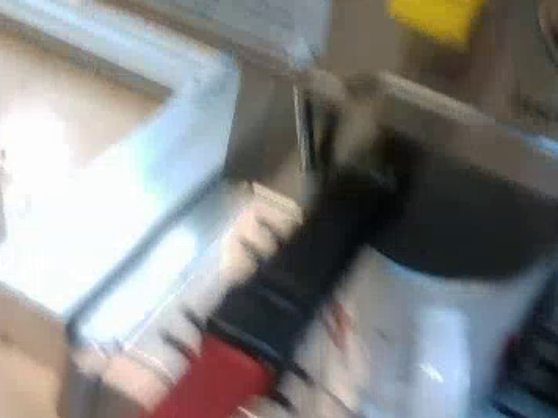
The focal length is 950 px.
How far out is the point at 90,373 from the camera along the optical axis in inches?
15.80

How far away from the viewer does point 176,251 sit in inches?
17.76

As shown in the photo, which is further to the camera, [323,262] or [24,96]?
[24,96]

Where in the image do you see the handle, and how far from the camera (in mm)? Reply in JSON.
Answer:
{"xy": [309, 248], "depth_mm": 368}

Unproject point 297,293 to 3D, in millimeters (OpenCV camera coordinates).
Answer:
(7, 31, 349)

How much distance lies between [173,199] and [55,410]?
0.376 feet

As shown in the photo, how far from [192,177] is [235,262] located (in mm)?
64

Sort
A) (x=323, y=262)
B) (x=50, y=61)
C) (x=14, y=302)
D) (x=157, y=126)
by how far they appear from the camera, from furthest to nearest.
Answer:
(x=50, y=61) > (x=157, y=126) > (x=14, y=302) > (x=323, y=262)

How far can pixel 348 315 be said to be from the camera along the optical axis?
0.399 metres

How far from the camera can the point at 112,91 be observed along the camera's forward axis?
615 mm

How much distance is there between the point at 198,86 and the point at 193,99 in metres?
0.012

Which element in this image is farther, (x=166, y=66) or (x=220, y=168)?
(x=166, y=66)

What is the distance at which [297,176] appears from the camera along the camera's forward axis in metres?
0.453

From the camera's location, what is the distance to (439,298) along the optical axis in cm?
38.9

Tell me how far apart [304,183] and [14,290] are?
140 millimetres

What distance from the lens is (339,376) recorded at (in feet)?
1.297

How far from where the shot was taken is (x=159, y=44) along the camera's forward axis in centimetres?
64.9

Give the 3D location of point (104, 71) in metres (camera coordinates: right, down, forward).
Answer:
(-0.113, -0.089, 0.616)

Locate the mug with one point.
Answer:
[427, 326]
